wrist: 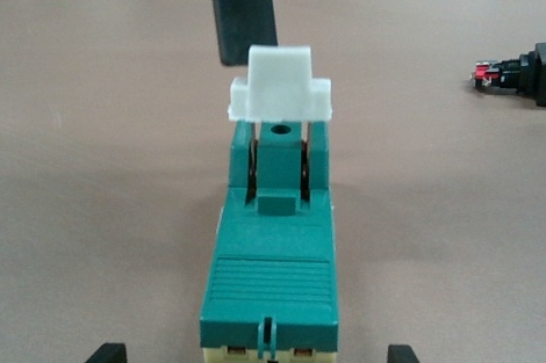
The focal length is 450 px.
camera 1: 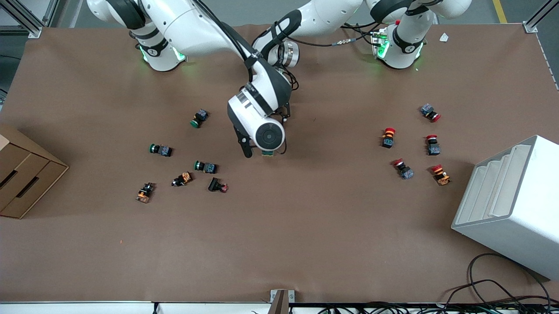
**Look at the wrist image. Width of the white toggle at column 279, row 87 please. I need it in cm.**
4.0

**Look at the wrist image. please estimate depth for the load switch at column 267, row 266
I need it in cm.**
15.4

